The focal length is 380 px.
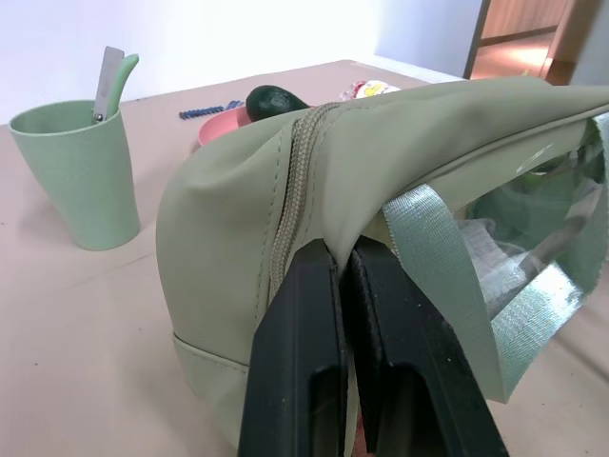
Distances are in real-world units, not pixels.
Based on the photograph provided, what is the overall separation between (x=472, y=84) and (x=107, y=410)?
0.232 m

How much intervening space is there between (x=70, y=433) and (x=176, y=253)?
132mm

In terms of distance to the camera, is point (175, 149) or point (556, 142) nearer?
point (556, 142)

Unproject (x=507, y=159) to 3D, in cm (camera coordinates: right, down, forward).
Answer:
(6.6, -2.3, 12.4)

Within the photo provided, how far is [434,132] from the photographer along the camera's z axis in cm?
10.7

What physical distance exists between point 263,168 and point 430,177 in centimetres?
5.0

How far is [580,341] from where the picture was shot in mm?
244

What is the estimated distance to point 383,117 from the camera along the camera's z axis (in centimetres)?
11.3

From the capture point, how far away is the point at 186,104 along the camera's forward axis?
591 mm

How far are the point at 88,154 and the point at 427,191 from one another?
24.0 cm

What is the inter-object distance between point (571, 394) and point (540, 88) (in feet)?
0.594

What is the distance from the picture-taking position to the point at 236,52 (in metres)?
0.687

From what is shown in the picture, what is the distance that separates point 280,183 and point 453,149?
53mm

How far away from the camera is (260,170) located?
11.2cm

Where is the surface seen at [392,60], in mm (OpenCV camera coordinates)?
(198, -388, 866)

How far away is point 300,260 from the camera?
0.264ft

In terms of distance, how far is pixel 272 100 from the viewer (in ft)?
1.515

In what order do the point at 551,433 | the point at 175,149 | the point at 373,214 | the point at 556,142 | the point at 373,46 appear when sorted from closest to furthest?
1. the point at 373,214
2. the point at 556,142
3. the point at 551,433
4. the point at 175,149
5. the point at 373,46

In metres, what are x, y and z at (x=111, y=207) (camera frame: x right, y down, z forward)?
(-0.150, -0.016, 0.288)

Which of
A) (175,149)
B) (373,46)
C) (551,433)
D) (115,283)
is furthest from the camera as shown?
(373,46)

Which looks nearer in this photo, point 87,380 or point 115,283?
point 87,380

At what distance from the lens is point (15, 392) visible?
205 mm

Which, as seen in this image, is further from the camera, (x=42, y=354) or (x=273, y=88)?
(x=273, y=88)
